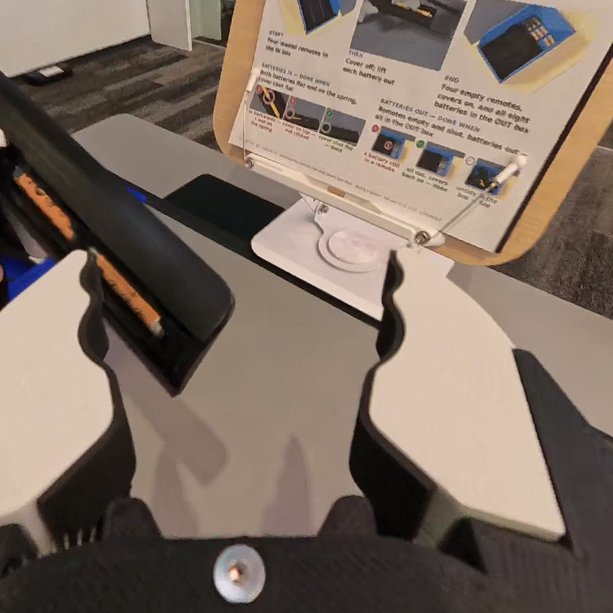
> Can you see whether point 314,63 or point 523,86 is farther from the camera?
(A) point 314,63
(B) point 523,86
(A) point 314,63
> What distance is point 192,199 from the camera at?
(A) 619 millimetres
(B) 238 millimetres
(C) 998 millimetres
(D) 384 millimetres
(A) 619 millimetres
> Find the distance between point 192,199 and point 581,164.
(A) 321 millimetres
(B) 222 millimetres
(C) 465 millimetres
(C) 465 millimetres
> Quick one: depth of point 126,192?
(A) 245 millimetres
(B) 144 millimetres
(B) 144 millimetres
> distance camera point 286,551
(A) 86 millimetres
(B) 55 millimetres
(B) 55 millimetres
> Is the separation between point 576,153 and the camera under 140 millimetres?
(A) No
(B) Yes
(A) No
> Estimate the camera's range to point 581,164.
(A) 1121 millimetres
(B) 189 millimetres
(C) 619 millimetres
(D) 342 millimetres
(D) 342 millimetres
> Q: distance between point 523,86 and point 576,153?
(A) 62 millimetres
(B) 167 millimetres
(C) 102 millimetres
(A) 62 millimetres
